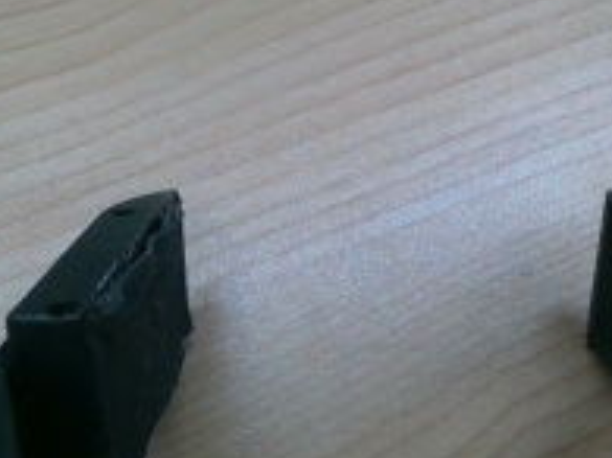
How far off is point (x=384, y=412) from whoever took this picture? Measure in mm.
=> 101
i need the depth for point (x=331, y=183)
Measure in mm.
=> 119
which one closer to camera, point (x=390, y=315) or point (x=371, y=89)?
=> point (x=390, y=315)
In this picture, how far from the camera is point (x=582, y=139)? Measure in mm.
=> 122
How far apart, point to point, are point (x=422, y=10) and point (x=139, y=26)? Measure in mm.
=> 57
